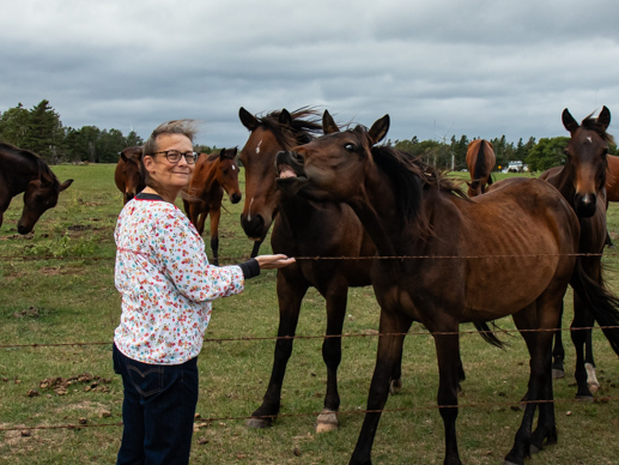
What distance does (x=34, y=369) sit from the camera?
6.61 m

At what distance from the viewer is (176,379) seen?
114 inches

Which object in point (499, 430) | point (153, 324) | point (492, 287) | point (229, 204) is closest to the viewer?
point (153, 324)

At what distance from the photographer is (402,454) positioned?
15.5 ft

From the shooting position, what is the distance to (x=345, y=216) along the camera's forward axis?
5603mm

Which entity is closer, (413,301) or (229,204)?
(413,301)

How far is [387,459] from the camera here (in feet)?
15.3

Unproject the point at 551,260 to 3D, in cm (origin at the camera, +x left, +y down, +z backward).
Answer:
(-180, 21, -478)

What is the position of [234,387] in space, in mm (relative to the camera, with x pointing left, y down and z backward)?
(693, 1442, -6171)

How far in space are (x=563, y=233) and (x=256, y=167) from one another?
249 centimetres

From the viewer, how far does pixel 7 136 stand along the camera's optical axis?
50472mm

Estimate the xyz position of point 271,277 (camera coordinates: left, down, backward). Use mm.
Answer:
(679, 815, -11990)

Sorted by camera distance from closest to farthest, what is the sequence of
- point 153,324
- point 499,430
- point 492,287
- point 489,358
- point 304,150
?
point 153,324
point 304,150
point 492,287
point 499,430
point 489,358

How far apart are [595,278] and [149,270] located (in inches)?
168

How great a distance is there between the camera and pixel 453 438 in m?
4.24

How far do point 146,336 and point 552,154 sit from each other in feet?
146

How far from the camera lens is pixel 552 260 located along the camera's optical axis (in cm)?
479

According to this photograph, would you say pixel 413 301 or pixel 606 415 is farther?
pixel 606 415

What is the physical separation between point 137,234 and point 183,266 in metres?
0.24

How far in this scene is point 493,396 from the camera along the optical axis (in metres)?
6.09

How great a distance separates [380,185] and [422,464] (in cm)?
202

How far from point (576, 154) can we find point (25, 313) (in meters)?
7.14

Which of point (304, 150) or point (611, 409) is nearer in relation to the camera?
point (304, 150)
